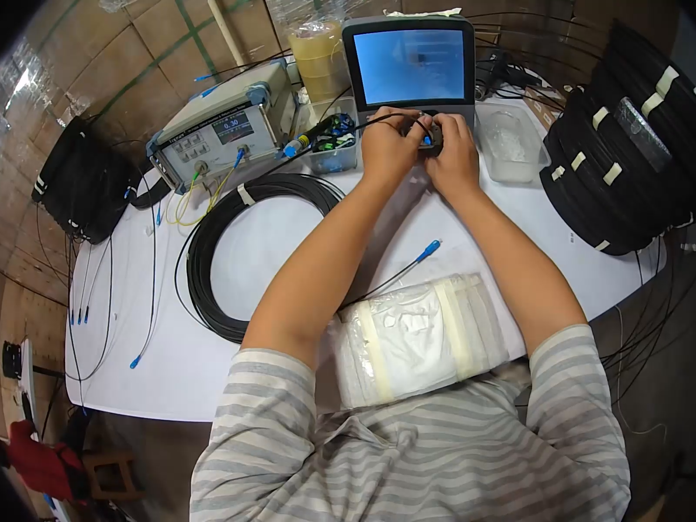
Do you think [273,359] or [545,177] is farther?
[545,177]

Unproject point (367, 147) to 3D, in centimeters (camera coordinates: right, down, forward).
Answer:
(2.6, -16.1, 35.6)

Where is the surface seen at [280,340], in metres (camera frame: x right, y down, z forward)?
(-0.070, 0.081, 0.261)

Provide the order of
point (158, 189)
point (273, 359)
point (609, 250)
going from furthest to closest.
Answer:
point (158, 189), point (609, 250), point (273, 359)

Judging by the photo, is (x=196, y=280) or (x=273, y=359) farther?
(x=196, y=280)

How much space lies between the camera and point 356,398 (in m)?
0.315

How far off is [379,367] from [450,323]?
0.105m

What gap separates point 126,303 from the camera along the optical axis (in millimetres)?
497

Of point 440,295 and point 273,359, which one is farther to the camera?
point 440,295

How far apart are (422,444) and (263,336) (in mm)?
236

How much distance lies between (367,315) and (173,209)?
1.801 ft

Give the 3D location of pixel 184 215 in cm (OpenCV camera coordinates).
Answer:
(-38.9, -10.8, 54.6)

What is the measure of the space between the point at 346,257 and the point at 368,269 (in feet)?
0.322

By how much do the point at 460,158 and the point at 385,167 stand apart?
11.4cm

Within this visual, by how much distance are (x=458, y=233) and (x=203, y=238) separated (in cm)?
44.4

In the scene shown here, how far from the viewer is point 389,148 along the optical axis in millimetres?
332

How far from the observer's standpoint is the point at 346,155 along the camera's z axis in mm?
490

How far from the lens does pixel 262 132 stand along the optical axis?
0.439m

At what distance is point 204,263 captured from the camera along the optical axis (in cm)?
44.4

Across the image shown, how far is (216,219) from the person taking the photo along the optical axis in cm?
46.3

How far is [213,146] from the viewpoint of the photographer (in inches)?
17.30

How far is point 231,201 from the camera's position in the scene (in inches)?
18.64

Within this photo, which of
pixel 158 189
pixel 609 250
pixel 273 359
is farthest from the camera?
pixel 158 189
